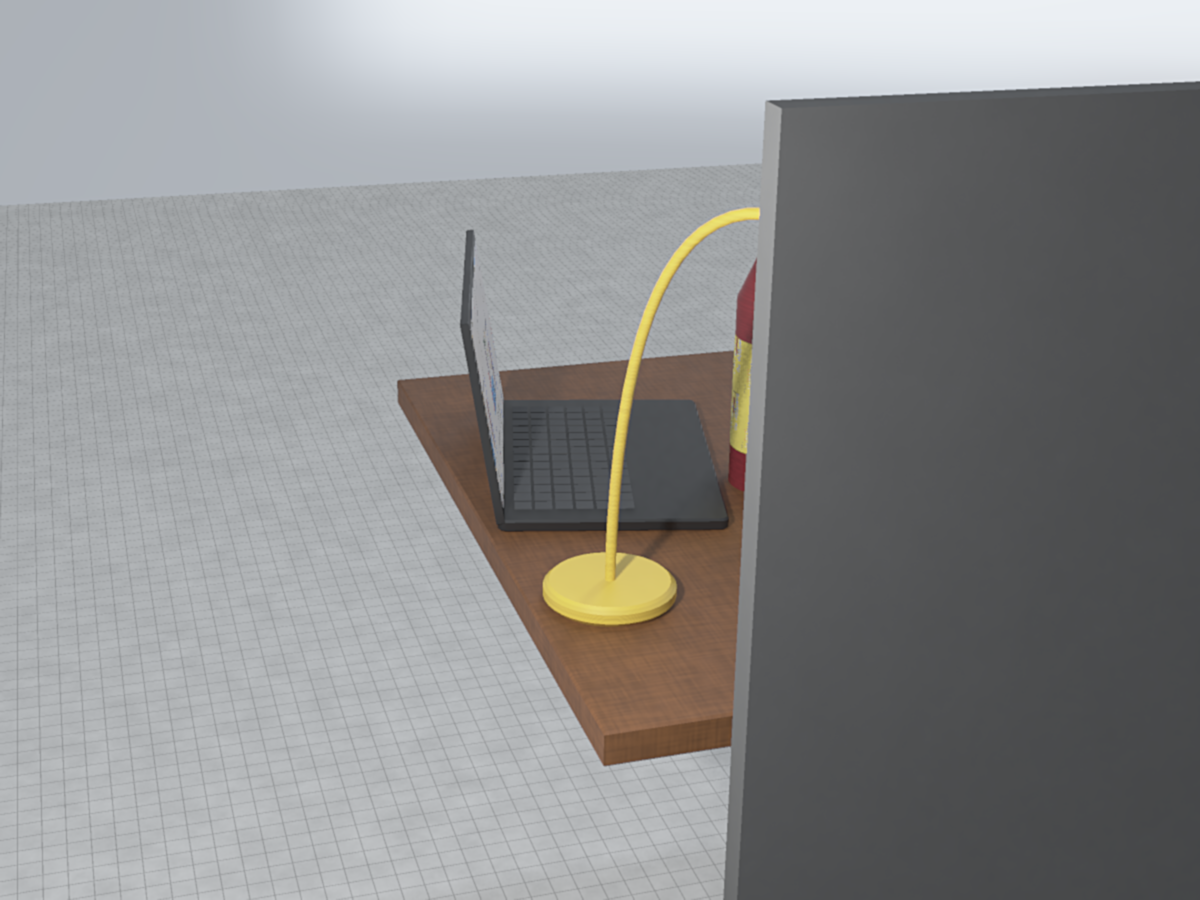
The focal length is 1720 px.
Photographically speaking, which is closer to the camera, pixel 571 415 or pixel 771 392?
pixel 771 392

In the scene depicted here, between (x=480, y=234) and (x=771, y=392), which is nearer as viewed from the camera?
(x=771, y=392)

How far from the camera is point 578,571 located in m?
1.456

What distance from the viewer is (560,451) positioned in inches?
67.52

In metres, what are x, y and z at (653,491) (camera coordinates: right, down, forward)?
(0.051, 0.039, 1.629)

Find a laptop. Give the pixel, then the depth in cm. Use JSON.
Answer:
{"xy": [575, 448], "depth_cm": 172.3}

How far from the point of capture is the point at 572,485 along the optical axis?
5.379 ft

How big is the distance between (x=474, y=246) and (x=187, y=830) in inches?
42.90

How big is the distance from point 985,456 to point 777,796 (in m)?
0.222

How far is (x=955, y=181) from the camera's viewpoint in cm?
85.2

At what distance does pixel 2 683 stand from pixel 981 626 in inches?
85.73

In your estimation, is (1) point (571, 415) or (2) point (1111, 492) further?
(1) point (571, 415)

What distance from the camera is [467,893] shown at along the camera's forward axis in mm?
2288

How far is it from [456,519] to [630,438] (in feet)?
5.477

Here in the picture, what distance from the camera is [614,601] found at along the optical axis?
1.406m

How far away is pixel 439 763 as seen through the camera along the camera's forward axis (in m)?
2.578

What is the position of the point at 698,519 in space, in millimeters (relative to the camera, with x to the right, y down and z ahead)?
(90, 63, 1574)

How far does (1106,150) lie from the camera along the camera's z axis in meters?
0.871
